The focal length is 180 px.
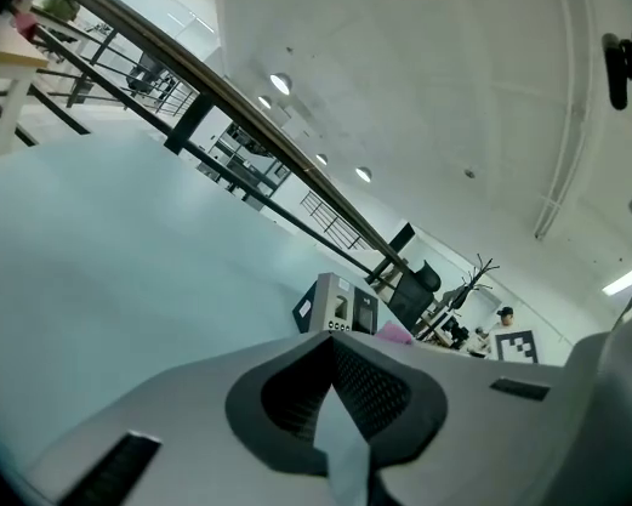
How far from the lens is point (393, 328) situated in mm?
299

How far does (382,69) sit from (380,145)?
1.993m

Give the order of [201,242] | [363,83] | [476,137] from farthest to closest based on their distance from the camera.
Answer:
[363,83], [476,137], [201,242]

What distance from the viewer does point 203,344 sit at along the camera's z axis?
6.31 inches

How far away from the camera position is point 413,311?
1.434 metres

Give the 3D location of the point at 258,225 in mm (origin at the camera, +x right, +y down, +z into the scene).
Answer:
(-173, -83, 544)

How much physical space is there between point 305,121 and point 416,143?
3.842 metres

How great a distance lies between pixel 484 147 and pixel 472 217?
194.3 cm

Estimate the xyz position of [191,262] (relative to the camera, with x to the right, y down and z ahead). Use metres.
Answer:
(-0.171, 0.016, 0.230)

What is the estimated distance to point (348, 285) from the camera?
0.307 m

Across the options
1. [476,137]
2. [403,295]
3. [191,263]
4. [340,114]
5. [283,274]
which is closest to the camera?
[191,263]

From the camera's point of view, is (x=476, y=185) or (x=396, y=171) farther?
(x=396, y=171)

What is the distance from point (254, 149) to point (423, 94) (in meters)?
6.545

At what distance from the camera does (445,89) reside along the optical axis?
1771 millimetres

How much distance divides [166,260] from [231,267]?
106mm

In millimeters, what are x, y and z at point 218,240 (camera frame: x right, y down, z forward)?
(-180, -20, 323)

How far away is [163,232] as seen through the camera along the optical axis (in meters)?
0.223

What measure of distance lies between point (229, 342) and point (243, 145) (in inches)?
320.65

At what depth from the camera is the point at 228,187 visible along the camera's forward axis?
22.111ft

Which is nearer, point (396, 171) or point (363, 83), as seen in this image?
point (363, 83)

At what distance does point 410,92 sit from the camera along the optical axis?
2268mm

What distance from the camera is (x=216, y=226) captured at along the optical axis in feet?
1.161

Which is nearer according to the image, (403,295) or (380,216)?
(403,295)
